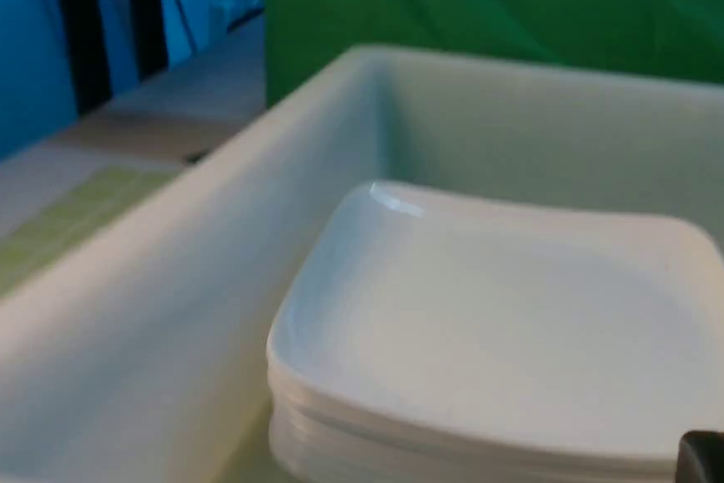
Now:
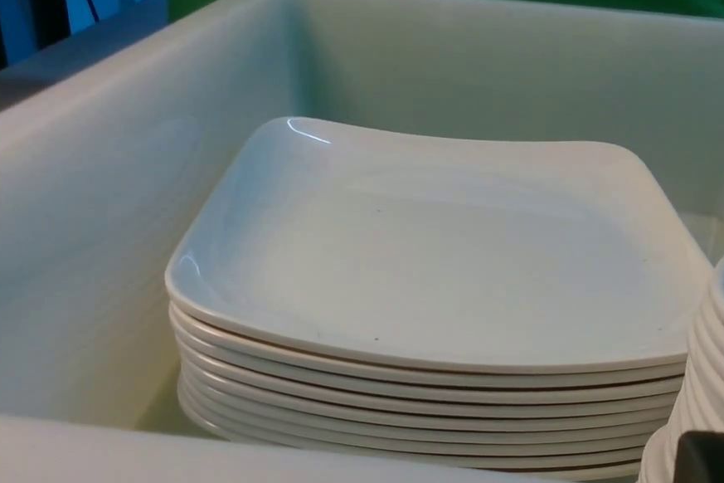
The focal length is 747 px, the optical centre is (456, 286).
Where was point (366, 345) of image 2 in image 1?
[435, 420]
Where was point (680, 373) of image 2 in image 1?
out of view
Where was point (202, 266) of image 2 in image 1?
[295, 329]
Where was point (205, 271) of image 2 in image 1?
[297, 335]
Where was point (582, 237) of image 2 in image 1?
[644, 314]
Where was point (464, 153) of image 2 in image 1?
[537, 219]
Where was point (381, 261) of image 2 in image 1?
[453, 330]
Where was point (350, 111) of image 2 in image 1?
[433, 170]
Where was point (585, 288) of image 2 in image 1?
[643, 368]
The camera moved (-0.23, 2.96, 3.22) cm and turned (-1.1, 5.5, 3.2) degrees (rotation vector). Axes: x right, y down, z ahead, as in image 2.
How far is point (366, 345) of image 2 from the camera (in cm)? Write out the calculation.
In image 1: (435, 420)
Lens distortion: small
Without the rotation = (435, 420) rotated by (1.1, -5.5, -3.2) degrees = (370, 409)
Parallax in y = 409 - 345 = 64 px
Pixels from centre = 409 - 286 = 123 px
Depth = (focal length * move down - pixels from centre * move ahead) / parallax = (747 * 2.96 - 123 * 3.22) / 64 = (2211.12 - 396.06) / 64 = 1815.06 / 64 = 28.4 cm
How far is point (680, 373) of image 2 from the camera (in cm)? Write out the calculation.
In image 1: out of view, so can't triangulate
Depth by eye ~ 28.8 cm
